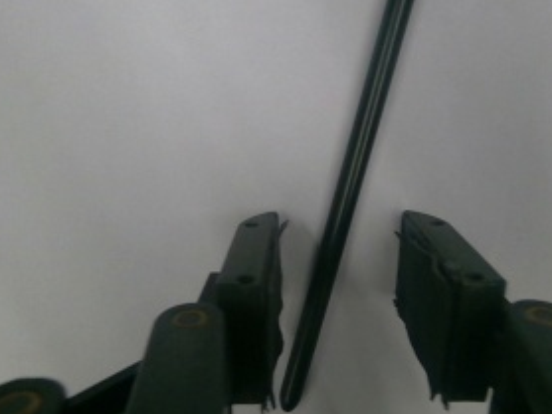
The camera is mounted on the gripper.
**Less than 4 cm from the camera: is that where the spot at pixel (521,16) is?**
No

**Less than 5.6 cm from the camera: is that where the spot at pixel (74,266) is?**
No

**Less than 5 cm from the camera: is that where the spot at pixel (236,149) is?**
No

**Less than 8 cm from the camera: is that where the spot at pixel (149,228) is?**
No

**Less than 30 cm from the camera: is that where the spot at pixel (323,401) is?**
Yes

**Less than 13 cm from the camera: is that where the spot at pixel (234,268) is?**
Yes

